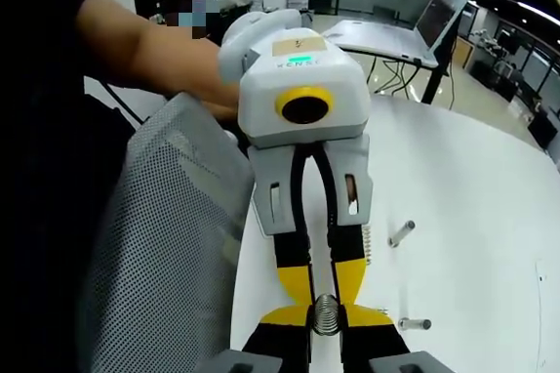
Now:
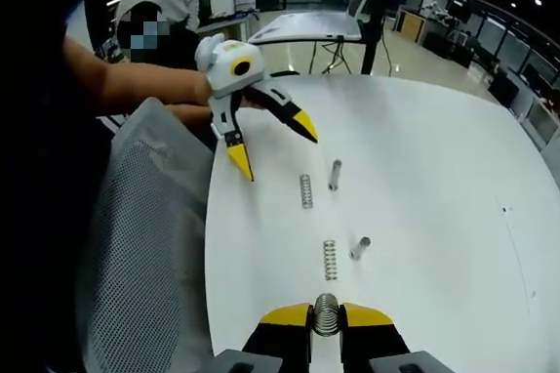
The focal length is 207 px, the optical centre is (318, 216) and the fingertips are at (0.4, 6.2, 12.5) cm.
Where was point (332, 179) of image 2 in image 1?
[395, 235]
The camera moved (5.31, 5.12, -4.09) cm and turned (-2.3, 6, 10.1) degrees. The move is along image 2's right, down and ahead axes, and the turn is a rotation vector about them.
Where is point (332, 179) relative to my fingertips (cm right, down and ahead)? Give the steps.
Match in image 1: (395, 235)
Lens distortion: too large to triangulate
Depth by eye ≈ 29.6 cm
Right of the camera = (x − centre x) × depth / focal length = (332 − 318) × 29.6 / 207 = 2.0 cm
Down from the camera = (y − centre y) × depth / focal length = (179 − 216) × 29.6 / 207 = -5.3 cm
From the fingertips = (right, down, depth) − fingertips = (2.0, -5.3, 29.6) − (0.4, 6.2, 12.5) = (1.6, -11.5, 17.1) cm
Would closing now pinch that exact spot? no
